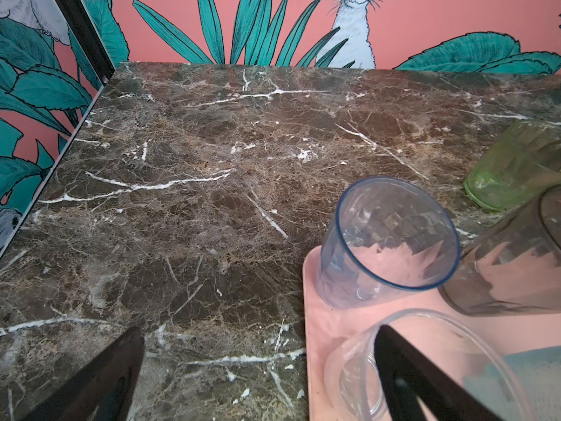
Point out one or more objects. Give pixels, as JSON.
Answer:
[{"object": "clear glass", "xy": [356, 364]}]

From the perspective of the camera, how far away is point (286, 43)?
492mm

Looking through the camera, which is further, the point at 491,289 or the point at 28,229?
the point at 28,229

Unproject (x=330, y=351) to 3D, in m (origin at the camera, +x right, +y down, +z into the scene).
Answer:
(0.051, 0.139, 0.262)

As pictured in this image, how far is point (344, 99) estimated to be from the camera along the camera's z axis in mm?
470

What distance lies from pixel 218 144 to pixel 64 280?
0.27 meters

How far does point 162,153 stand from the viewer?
0.37m

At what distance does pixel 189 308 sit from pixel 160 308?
1.35 inches

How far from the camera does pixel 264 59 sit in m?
0.51

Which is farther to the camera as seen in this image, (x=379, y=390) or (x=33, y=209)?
(x=33, y=209)

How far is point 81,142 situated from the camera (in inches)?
14.60

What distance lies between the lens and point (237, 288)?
28.5 cm

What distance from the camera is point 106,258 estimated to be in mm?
285

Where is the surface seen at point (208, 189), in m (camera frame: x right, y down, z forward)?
(-0.111, -0.030, 0.347)

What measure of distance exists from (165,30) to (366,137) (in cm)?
44.6

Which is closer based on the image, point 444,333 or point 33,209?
point 444,333

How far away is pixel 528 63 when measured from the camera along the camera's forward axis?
548 millimetres

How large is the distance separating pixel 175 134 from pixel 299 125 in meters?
0.22
